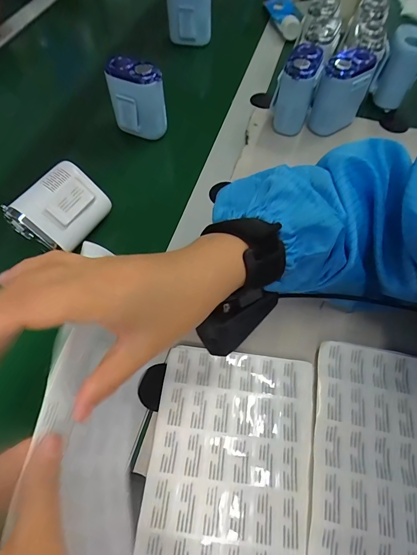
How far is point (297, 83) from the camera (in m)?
0.388
